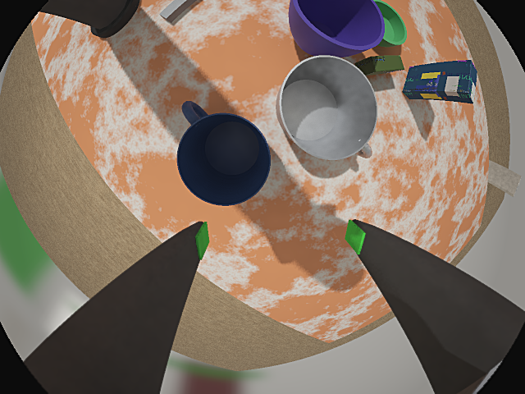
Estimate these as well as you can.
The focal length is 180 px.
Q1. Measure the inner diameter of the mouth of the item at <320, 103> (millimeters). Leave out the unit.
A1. 87

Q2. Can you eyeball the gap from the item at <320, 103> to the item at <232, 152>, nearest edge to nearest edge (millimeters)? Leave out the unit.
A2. 18

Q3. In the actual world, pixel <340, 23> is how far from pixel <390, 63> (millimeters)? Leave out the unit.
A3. 77

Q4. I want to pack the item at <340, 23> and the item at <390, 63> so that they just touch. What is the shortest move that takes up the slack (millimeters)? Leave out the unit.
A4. 17

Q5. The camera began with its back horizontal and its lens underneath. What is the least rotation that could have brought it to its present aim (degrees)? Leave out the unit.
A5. 25

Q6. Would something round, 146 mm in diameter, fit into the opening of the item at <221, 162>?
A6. nope

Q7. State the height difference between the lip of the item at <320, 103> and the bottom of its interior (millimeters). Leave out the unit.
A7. 73

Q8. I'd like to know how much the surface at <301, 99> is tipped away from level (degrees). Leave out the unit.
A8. 0

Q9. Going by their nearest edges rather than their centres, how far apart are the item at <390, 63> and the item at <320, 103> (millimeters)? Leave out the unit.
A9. 46

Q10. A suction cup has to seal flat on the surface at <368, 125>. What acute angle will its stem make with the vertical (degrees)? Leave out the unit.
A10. 89

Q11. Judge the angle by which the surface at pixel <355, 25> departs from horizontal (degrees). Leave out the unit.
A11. 78

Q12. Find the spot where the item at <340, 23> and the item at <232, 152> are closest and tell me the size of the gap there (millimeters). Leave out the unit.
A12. 94

